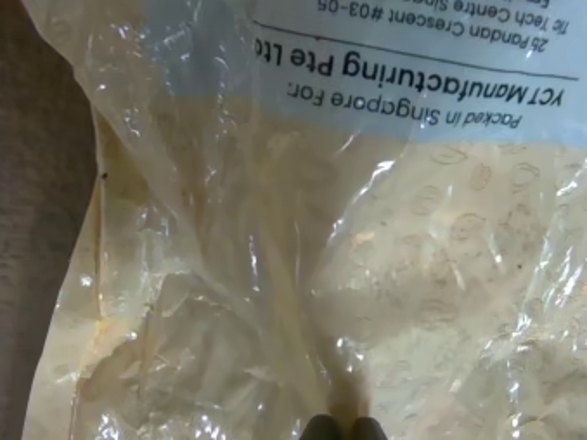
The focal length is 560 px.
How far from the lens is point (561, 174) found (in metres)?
0.10

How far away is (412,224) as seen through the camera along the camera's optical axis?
0.10 meters

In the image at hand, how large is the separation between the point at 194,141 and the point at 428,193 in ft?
0.15

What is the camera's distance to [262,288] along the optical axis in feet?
0.37

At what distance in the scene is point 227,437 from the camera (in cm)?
12.9

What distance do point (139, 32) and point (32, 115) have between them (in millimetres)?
32

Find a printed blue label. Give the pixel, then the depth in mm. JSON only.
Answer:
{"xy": [451, 16], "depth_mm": 92}

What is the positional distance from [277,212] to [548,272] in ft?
0.19

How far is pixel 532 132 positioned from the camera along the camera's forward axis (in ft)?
0.33

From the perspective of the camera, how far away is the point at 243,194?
10.9cm

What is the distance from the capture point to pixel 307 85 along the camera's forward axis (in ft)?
0.33

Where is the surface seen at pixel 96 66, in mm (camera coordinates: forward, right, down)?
(109, -37, -29)

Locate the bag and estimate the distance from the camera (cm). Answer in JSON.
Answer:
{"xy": [399, 189], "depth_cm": 10.4}

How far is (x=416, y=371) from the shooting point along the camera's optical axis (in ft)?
0.37

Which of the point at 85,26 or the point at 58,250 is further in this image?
the point at 58,250

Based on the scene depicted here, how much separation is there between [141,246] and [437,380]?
0.07 metres

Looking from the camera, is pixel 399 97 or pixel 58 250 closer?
pixel 399 97

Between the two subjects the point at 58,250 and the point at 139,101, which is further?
the point at 58,250

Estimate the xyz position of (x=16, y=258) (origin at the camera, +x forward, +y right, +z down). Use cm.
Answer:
(13.3, -6.2, 0.9)
